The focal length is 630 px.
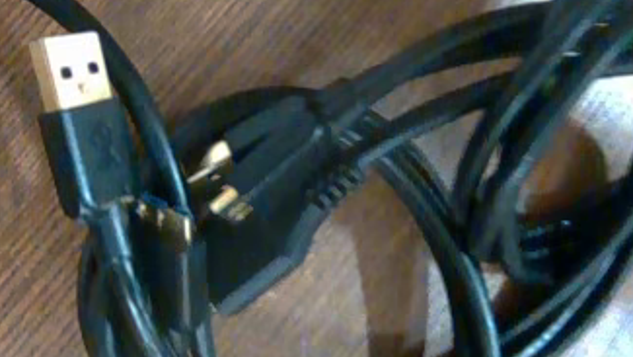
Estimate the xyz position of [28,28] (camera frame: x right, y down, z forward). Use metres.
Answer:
(-0.063, -0.033, 0.133)

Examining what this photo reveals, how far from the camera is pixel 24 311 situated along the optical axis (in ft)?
0.45

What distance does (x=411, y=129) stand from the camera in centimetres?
12.9

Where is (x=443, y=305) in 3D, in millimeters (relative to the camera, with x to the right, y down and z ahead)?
(33, 34, 173)

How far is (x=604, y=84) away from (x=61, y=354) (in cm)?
16.2

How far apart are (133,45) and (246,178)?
45 mm

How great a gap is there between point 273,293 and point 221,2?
7.1 cm

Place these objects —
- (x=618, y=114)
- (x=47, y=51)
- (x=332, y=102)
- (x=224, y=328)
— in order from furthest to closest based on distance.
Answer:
(x=618, y=114), (x=224, y=328), (x=332, y=102), (x=47, y=51)

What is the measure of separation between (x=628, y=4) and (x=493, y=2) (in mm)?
53

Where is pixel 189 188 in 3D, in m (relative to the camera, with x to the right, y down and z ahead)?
(-0.025, 0.002, 0.125)

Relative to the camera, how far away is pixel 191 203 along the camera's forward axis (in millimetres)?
122

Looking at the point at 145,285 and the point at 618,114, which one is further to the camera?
the point at 618,114

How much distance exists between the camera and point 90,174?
0.348 feet

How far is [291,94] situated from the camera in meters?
0.14

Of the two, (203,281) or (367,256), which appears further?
(367,256)

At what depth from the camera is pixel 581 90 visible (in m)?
0.12

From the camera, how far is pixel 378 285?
16.6cm

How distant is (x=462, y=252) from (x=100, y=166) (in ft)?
0.28

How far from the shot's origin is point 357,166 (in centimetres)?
12.8

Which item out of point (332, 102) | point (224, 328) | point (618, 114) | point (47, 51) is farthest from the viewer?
point (618, 114)

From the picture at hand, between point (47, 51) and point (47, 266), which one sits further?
point (47, 266)

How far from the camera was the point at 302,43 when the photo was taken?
0.15 m

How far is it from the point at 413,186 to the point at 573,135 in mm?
61
